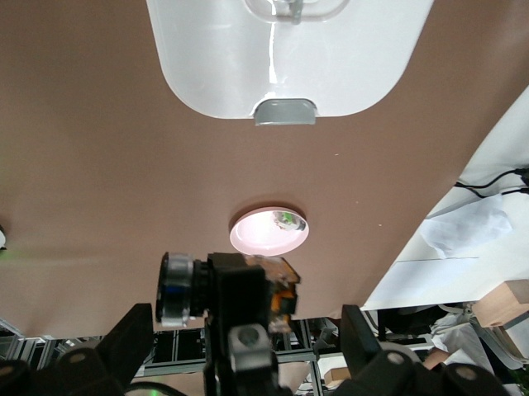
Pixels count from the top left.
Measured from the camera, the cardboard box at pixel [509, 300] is 1.225 m away.
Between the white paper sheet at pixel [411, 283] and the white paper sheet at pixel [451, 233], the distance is 0.334 m.
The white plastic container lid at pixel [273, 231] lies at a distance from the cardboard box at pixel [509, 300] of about 1.084 m.
